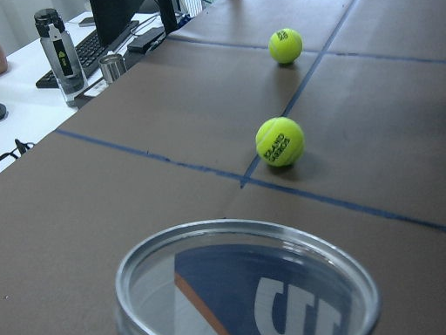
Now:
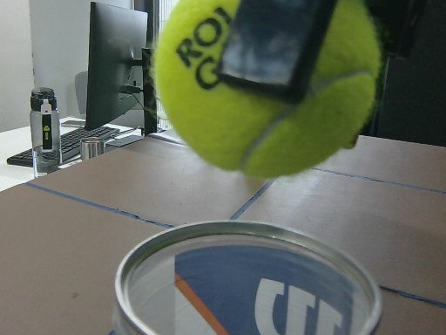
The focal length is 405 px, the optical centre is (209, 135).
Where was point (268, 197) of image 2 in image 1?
[301, 107]
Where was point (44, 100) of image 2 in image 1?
[50, 25]
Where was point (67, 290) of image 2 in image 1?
[114, 264]
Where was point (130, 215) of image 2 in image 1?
[160, 158]
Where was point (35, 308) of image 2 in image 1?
[89, 290]
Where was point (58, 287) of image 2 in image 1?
[106, 262]
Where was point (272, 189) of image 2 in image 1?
[305, 96]
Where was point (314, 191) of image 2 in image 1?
[351, 91]
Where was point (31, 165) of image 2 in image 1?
[60, 86]
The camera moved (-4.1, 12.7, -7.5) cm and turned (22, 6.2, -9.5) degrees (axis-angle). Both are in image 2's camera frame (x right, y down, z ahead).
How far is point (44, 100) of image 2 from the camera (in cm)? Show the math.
Match in image 1: (50, 25)
Lens distortion: small
Without the rotation = (50, 25) rotated by (-22, -6.2, 9.5) degrees = (13, 153)
Disparity in y = 153 - 100 = 53 px
Pixels from centre = 153 - 135 = 18 px
Depth = (focal length · move down - pixels from centre · move ahead) / disparity = (405 · 12.7 - 18 · (-7.5)) / 53 = (5143.5 - (-135)) / 53 = 5278.5 / 53 = 99.6 cm
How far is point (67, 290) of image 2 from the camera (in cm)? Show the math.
Match in image 1: (114, 264)
Lens distortion: small
Without the rotation = (114, 264) rotated by (-22, -6.2, 9.5) degrees = (-4, 451)
Disparity in y = 451 - 290 = 161 px
Pixels from centre = 451 - 135 = 316 px
Depth = (focal length · move down - pixels from centre · move ahead) / disparity = (405 · 12.7 - 316 · (-7.5)) / 161 = (5143.5 - (-2370)) / 161 = 7513.5 / 161 = 46.7 cm
